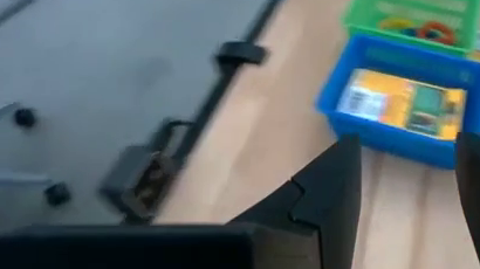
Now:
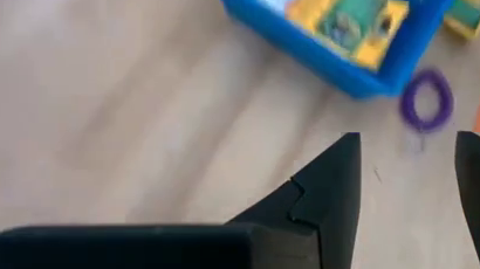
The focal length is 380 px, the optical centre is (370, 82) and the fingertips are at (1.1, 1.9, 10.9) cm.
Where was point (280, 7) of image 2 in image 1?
[376, 119]
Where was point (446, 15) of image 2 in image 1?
out of view
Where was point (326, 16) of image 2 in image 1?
[408, 116]
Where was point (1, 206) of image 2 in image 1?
out of view
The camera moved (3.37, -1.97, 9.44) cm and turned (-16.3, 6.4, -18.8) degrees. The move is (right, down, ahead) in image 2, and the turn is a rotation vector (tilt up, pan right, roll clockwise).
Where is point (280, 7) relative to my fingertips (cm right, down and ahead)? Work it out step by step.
In image 1: (376, 119)
Lens distortion: small
Corrected for the turn = (376, 119) rotated by (16.3, -6.4, 18.8) degrees = (339, 5)
Disparity in x = 339 - 280 = 59 px
Pixels from centre = 339 - 370 = -31 px
Depth = (focal length × move right - pixels from centre × move ahead) / disparity = (380 × 3.37 - (-31) × 9.44) / 59 = (1280.6 - (-292.64)) / 59 = 1573.24 / 59 = 26.7 cm
Right of the camera = (x - centre x) × depth / focal length = (280 - 370) × 26.7 / 380 = -6.3 cm
Down from the camera = (y - centre y) × depth / focal length = (7 - 82) × 26.7 / 380 = -5.3 cm
From the fingertips = (right, down, depth) - fingertips = (-6.3, -5.3, 26.7) - (1.1, 1.9, 10.9) = (-7.4, -7.2, 15.8) cm
Between the fingers? no
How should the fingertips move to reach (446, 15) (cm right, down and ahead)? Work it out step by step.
In image 1: out of view, so can't triangulate
Depth by eye ≈ 34.3 cm
Right of the camera = (x - centre x) × depth / focal length = (446 - 370) × 34.3 / 380 = 6.9 cm
Down from the camera = (y - centre y) × depth / focal length = (15 - 82) × 34.3 / 380 = -6.0 cm
From the fingertips = (right, down, depth) - fingertips = (6.9, -6.0, 34.3) - (1.1, 1.9, 10.9) = (5.8, -7.9, 23.4) cm
Between the fingers? no
